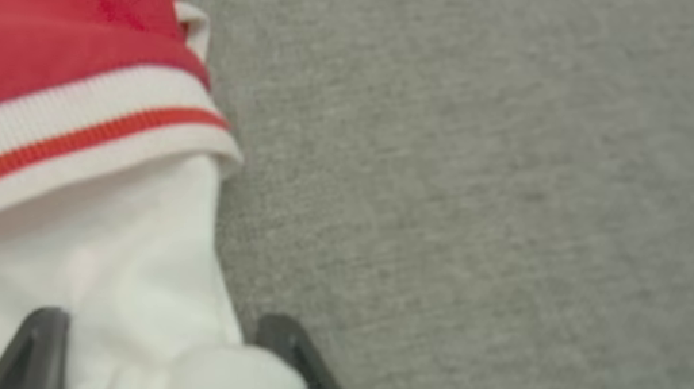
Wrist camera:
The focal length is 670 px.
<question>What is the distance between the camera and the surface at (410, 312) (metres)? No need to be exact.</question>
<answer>~0.10 metres</answer>
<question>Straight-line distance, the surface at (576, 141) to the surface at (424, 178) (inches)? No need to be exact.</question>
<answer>~1 inch</answer>
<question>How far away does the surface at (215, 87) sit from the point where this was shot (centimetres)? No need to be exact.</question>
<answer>~12 centimetres</answer>
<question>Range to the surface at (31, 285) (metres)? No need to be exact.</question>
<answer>~0.09 metres</answer>
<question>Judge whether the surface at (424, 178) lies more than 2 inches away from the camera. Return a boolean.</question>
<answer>True</answer>
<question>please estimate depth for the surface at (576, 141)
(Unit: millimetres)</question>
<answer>~125 millimetres</answer>
